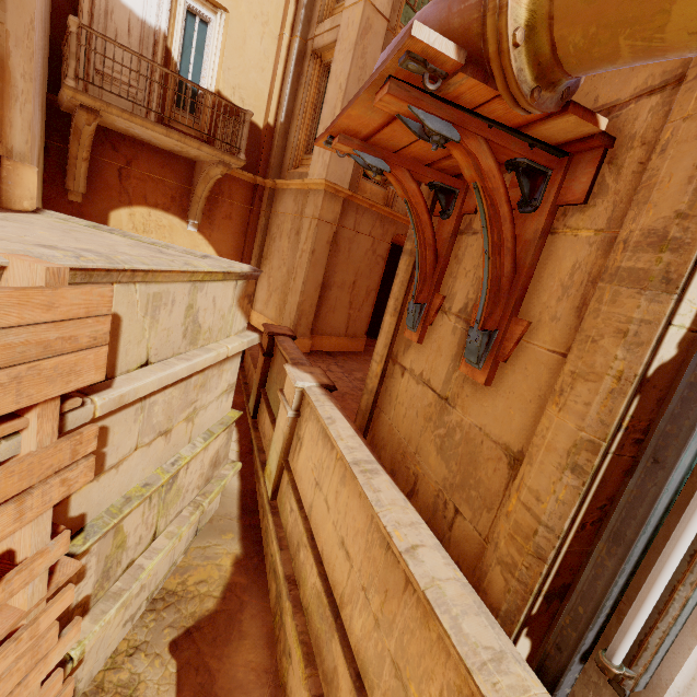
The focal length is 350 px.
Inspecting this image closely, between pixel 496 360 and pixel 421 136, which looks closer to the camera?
pixel 421 136

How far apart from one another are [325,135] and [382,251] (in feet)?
27.8

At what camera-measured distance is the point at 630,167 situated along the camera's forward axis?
1.80 metres

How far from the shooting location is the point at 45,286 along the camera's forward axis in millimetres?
1688

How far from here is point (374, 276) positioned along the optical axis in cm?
1134

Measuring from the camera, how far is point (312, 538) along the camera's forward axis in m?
3.60

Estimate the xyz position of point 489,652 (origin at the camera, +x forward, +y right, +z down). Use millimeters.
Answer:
(1707, 689, 1482)

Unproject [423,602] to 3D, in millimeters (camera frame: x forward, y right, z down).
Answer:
(2029, 438, 1470)

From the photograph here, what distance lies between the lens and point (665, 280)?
149 cm

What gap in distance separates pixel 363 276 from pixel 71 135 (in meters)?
7.71

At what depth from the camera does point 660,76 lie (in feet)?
5.70

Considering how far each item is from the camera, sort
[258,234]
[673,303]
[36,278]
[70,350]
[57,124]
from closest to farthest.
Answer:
[673,303]
[36,278]
[70,350]
[57,124]
[258,234]

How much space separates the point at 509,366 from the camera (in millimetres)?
2338

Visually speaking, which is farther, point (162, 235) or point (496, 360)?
point (162, 235)

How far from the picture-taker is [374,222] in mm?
10570

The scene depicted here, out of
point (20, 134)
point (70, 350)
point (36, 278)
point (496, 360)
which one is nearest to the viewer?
point (36, 278)

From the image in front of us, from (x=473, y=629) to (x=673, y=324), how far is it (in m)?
1.78

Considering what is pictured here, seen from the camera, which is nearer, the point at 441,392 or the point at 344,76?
the point at 441,392

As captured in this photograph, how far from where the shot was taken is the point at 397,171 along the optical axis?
2.93 metres

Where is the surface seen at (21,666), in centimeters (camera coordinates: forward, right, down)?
(218, -203, 198)

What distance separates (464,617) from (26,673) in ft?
9.11

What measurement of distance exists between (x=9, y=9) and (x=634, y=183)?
6050 mm

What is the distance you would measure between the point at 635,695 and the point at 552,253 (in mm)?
2275
